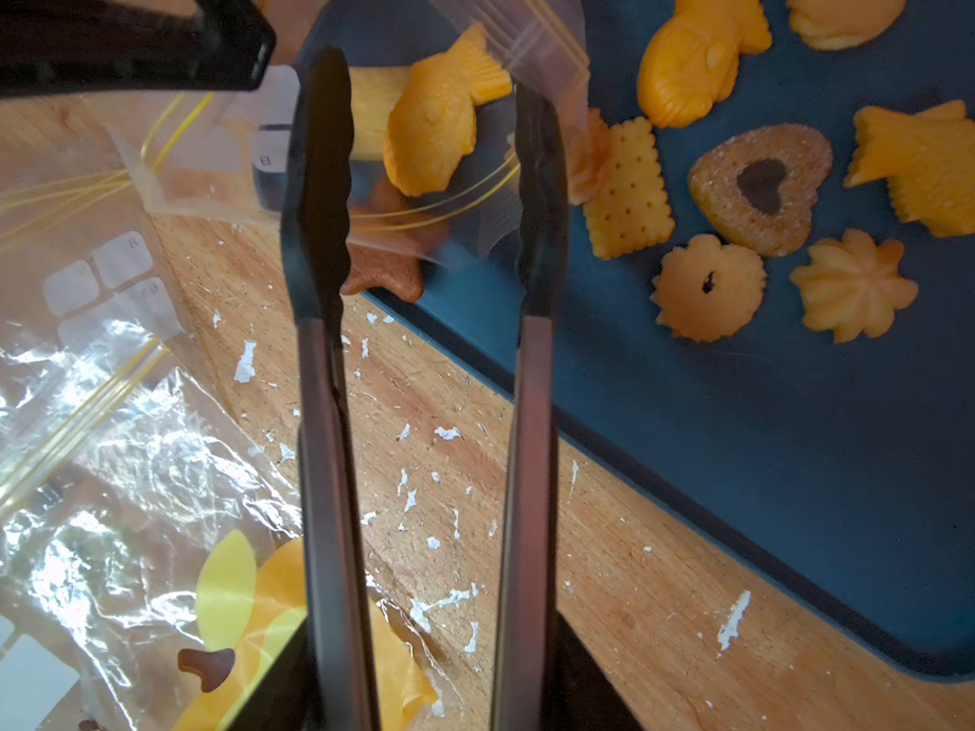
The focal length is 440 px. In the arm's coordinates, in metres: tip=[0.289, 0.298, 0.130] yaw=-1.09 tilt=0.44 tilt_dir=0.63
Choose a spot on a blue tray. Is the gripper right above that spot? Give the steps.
Blue tray: pixel (875, 467)
Going straight down, the gripper lands at: (454, 492)
Gap right in the image ≈ 0.185 m
Gap up in the image ≈ 0.014 m
Image right, in the arm's axes = (cos(yaw), sin(yaw)) = (cos(-1.09), sin(-1.09)) = (0.462, -0.887)
Image up, in the arm's axes = (-sin(yaw), cos(yaw)) = (0.887, 0.462)
Move = gap right × image right + gap up × image up = 0.185 × (0.462, -0.887) + 0.014 × (0.887, 0.462) = (0.098, -0.158) m
New position = tip + move = (0.289, 0.298) + (0.098, -0.158) = (0.387, 0.140) m
Distance to move = √(0.098² + (-0.158)²) = 0.186 m
Lined up (within 0.02 m)? 0.186 ≥ 0.02, so no
